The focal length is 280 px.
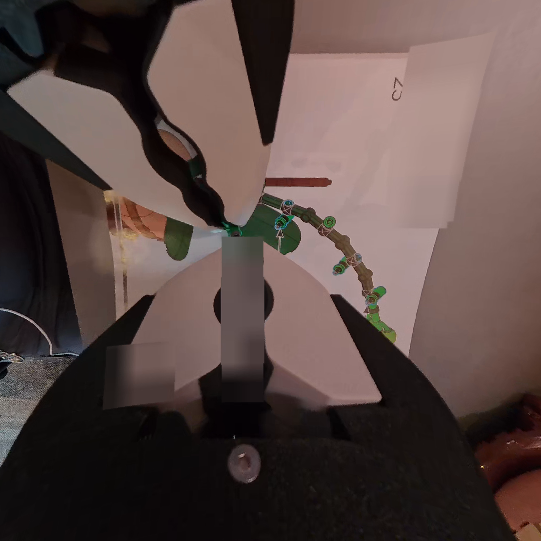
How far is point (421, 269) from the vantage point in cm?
15.6

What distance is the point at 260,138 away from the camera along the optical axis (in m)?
0.090

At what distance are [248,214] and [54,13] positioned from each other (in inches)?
3.33

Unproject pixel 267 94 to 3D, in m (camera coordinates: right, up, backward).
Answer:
(-0.001, 0.049, -0.078)

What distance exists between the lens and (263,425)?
0.530ft

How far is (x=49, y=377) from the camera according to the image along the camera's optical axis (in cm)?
108.1

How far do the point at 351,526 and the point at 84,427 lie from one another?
0.171 ft

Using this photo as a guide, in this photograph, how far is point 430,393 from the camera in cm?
6.9

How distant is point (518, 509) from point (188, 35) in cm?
22.8

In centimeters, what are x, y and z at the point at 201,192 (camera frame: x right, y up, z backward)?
(-3.2, 3.6, -12.4)

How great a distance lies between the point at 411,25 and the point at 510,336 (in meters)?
0.163

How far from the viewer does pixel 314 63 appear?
128 mm

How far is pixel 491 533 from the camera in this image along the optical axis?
48 mm

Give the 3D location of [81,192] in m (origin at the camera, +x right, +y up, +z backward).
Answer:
(-0.107, 0.044, -0.148)

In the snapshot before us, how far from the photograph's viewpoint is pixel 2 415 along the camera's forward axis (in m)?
1.165

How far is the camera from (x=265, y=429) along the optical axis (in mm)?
162

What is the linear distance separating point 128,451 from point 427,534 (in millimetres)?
50

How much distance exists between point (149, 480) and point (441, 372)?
0.587 ft
